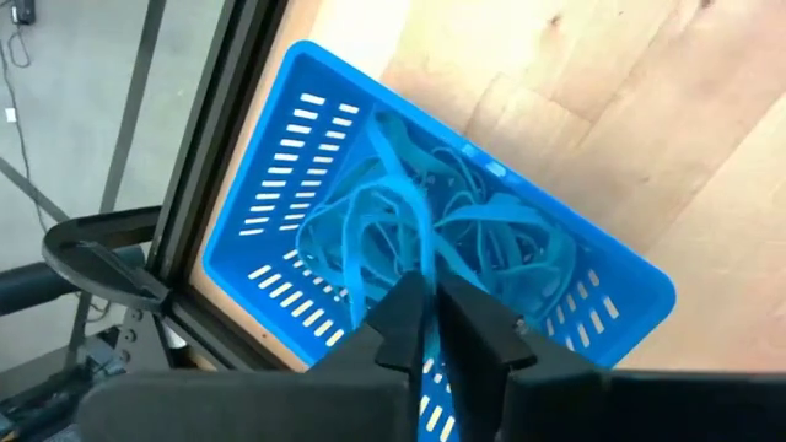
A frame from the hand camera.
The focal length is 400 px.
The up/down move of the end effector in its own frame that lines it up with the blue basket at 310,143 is 2.9 cm up.
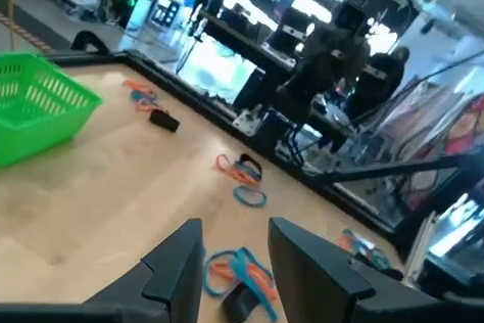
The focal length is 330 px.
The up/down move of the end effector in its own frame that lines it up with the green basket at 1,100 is 1.0 cm up.
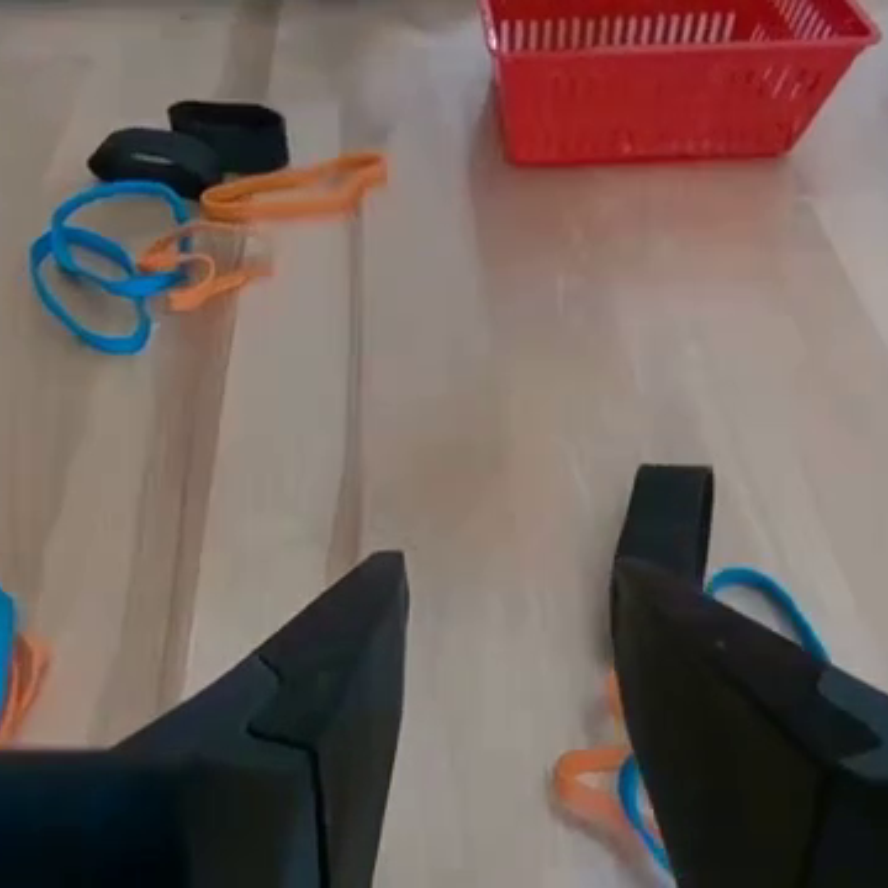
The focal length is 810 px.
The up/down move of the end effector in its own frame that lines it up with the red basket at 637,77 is 8.1 cm up.
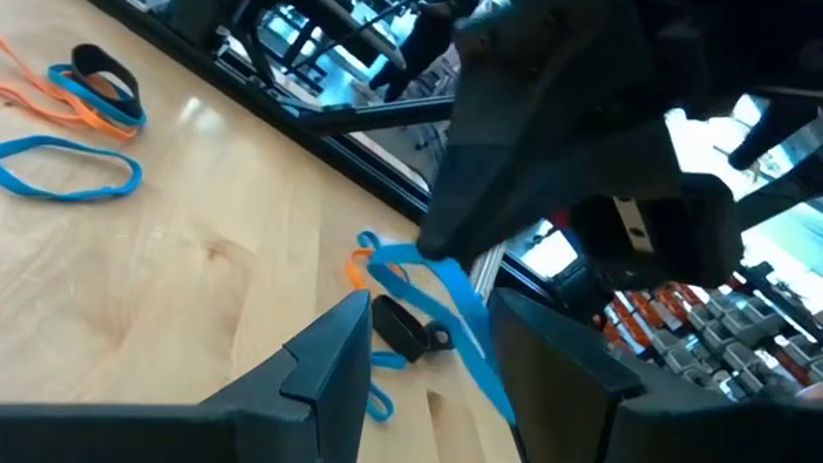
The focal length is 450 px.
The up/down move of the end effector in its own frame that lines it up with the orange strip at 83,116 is 3.4 cm up.
